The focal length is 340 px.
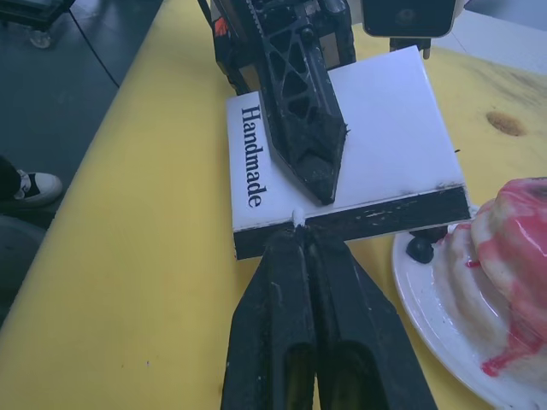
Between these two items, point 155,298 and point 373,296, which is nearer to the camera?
point 373,296

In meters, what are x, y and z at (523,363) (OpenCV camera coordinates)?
(0.107, 0.069, 0.140)

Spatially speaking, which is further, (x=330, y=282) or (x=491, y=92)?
(x=491, y=92)

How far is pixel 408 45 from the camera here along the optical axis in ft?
0.544

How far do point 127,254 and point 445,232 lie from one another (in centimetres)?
16.3

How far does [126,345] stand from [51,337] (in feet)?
0.091

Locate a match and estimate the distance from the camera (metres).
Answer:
(297, 215), 0.117 metres

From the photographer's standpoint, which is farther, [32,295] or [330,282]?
[32,295]

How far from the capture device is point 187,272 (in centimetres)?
15.4

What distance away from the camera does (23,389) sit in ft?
0.376

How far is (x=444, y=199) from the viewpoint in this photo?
10.9 centimetres

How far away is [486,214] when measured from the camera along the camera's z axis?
6.14 inches

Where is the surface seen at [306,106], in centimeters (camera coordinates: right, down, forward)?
(1.2, -3.6, 12.4)

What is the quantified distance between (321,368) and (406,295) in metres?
0.116

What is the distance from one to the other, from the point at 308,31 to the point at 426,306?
0.447 ft

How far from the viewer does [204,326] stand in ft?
0.464

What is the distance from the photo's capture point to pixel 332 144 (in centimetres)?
11.8

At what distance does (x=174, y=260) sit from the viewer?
15.7 cm
